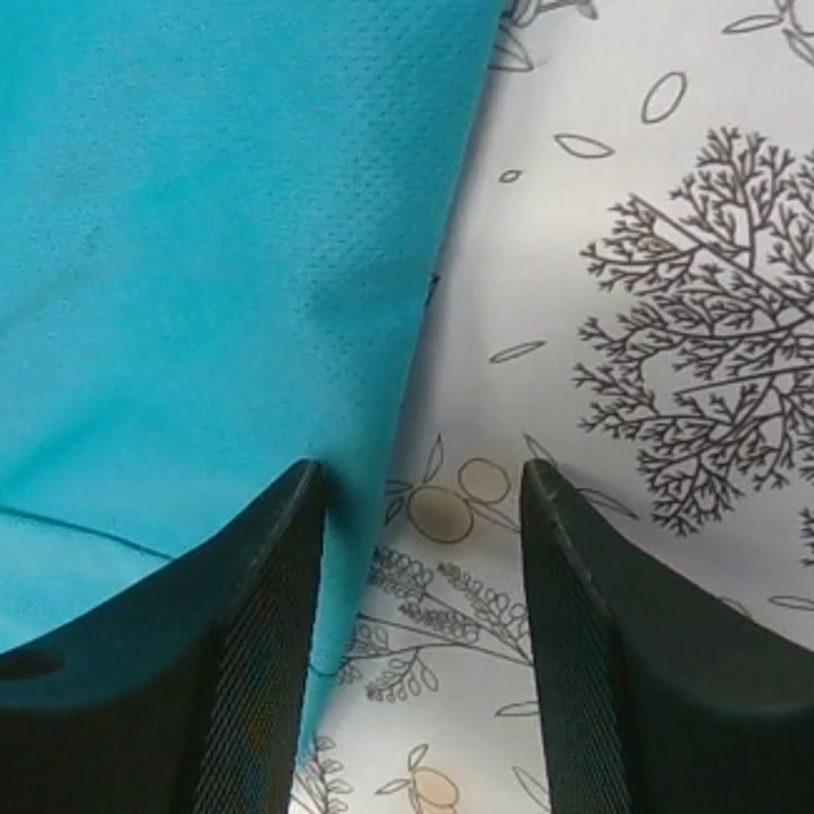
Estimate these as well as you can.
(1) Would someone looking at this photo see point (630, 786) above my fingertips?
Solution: No.
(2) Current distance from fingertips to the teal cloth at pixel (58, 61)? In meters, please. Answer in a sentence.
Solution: The separation between the fingertips and the teal cloth measures 0.085 metres.
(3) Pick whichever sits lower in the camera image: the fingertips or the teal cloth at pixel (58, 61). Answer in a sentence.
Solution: In the camera image, the fingertips appear lower than the teal cloth at pixel (58, 61).
